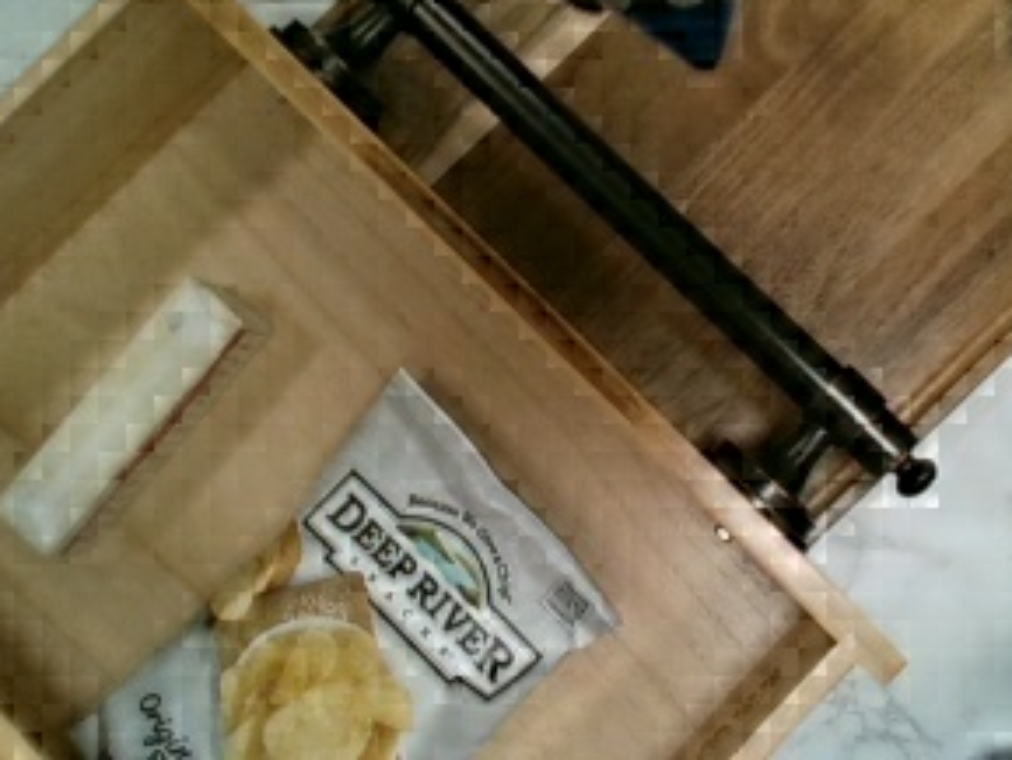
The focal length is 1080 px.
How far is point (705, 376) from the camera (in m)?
0.453
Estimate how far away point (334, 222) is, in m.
0.454
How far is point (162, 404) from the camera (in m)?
0.420
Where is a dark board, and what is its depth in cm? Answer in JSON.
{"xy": [971, 201], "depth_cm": 45.6}
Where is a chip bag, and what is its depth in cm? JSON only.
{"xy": [407, 597], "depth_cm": 40.0}
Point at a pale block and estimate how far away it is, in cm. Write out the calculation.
Position in the image: (124, 418)
Opposite edges: (21, 534), (220, 299)
Apparent size = √((220 - 21)² + (534 - 299)²) = 308 px
Real size ≈ 11.6 cm
Distance from the camera = focal length · real size / apparent size = 1080 · 11.6 / 308 = 40.7 cm
